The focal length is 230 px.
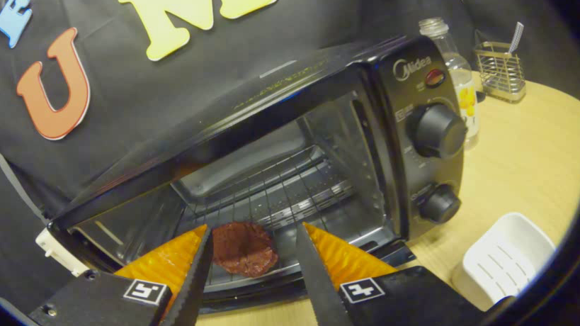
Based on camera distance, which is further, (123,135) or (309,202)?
(123,135)

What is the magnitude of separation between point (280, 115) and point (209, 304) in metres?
0.22

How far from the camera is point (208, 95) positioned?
465 millimetres

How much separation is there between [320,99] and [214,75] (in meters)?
0.43

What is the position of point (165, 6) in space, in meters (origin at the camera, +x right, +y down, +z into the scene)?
(-0.278, -0.417, 0.349)

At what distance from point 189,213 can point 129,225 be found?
5.34 inches

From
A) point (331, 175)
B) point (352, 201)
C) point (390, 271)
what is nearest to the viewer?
point (390, 271)

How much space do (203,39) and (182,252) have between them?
1.629ft

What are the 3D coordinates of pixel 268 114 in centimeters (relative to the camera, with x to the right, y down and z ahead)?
(-1.0, -2.8, 11.1)

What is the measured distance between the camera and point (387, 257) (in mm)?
174

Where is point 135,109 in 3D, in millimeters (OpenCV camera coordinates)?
(-366, -139, 435)

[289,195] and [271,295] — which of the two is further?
[289,195]

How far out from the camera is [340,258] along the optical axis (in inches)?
4.21

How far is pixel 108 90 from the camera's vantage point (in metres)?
0.40

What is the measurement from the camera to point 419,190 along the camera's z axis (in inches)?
5.91

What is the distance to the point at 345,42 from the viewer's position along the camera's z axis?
47.7 cm

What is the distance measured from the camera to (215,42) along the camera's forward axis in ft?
1.37

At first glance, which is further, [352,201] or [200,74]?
[200,74]

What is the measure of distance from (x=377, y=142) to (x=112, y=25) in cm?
63.8

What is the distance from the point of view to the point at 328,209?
258 millimetres

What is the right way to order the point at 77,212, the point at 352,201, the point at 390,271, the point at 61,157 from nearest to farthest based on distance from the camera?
the point at 390,271 < the point at 77,212 < the point at 352,201 < the point at 61,157

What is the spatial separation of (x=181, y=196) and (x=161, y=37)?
41.1 centimetres

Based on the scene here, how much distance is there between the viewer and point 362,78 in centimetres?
10.9
